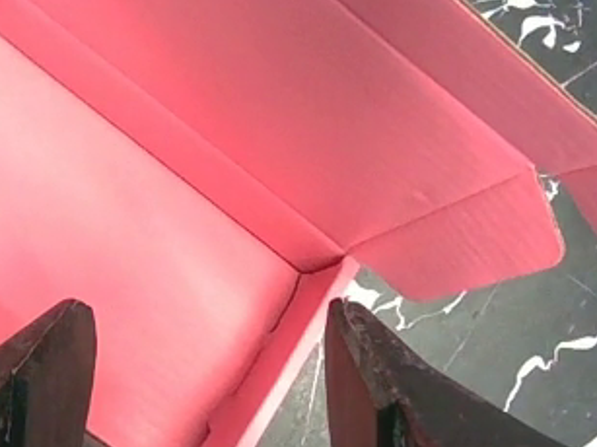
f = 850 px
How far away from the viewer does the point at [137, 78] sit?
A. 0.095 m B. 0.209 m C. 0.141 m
B
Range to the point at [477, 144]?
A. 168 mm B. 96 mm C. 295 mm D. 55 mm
A
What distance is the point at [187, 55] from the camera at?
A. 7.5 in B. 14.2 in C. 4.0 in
A
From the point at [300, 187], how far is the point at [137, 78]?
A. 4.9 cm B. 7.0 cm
A
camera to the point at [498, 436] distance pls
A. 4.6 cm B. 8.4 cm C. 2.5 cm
B
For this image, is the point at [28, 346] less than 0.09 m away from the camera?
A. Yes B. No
B
